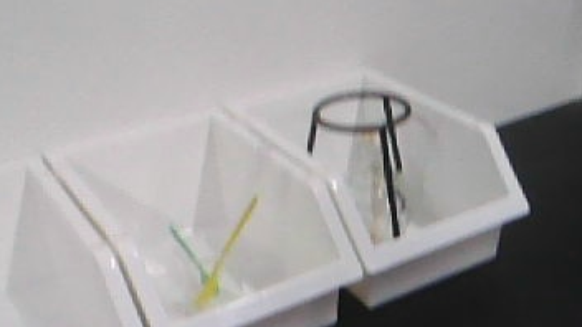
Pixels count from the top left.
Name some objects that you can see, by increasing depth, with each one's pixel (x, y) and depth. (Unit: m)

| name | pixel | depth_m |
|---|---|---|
| yellow plastic utensil | [210, 289] | 0.636 |
| white plastic bin | [460, 187] | 0.699 |

